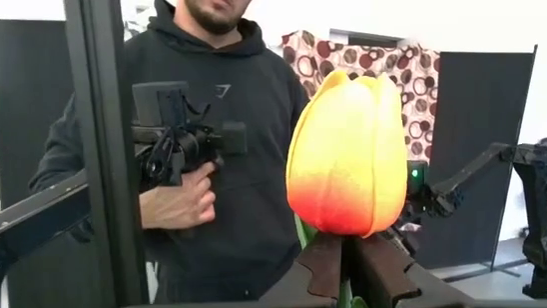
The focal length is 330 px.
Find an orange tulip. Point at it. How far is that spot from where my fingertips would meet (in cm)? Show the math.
Where the fingertips would meet: pixel (352, 235), depth ≈ 10.9 cm
Orange tulip: pixel (346, 150), depth ≈ 9.0 cm
Forward = object depth − fingertip depth = 9.0 − 10.9 = -1.9 cm
Right of the fingertips ≈ -0.3 cm
Down from the fingertips ≈ -2.7 cm
Total distance = √(forward² + right² + down²) = √((-1.9)² + (-0.3)² + (-2.7)²) = 3.3 cm
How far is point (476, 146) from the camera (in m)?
2.515
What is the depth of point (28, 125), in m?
1.601
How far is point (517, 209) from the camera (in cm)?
344.9
